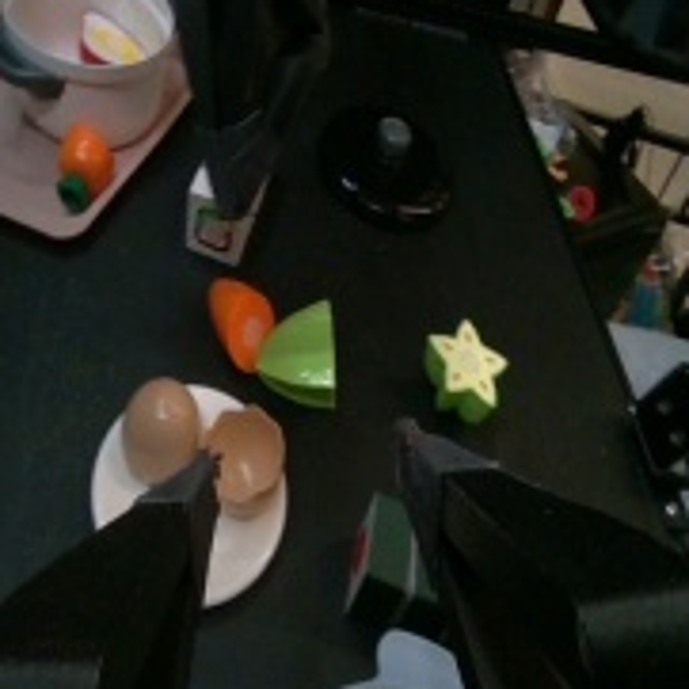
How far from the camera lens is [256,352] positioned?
1.070 ft

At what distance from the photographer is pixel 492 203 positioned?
0.47 metres

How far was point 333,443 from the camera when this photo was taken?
0.33 meters

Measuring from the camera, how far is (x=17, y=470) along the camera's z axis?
27.3cm

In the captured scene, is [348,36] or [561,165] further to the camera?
[561,165]

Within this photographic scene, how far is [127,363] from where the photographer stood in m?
0.32

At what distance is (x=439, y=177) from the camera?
458 mm

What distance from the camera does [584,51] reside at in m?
0.66

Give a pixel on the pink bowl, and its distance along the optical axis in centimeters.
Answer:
(97, 28), 41.5 centimeters

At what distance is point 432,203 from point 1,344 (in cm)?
29.0

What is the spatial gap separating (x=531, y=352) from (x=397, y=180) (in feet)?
0.43

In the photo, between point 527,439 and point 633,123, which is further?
point 633,123

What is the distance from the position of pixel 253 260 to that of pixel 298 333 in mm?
76

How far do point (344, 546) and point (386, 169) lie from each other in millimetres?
230

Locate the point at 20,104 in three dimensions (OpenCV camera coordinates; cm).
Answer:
(-22.3, -12.4, 39.8)

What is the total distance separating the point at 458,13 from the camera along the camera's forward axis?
61.5 centimetres

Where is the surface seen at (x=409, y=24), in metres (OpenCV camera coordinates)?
(0.062, -0.232, 0.591)
